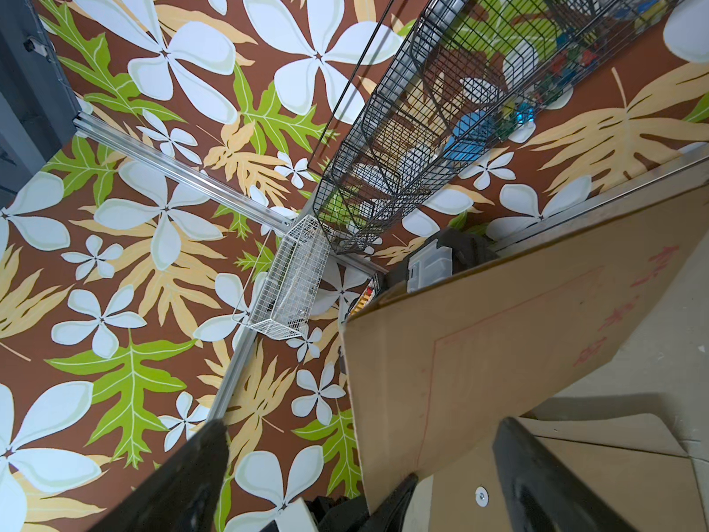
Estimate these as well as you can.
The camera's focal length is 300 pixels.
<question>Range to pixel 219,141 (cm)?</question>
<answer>65.7</answer>
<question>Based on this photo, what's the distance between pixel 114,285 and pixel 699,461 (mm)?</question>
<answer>942</answer>
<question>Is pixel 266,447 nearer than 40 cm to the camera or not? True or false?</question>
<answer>false</answer>
